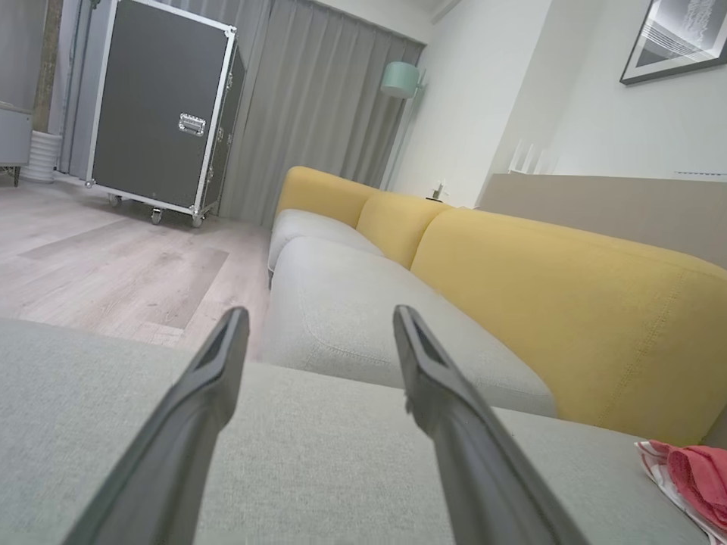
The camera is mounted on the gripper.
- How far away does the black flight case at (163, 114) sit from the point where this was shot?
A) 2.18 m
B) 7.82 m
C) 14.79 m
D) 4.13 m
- A
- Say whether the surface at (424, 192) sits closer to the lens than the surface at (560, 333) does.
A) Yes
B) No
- B
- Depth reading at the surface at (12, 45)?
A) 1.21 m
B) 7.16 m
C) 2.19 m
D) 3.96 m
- C
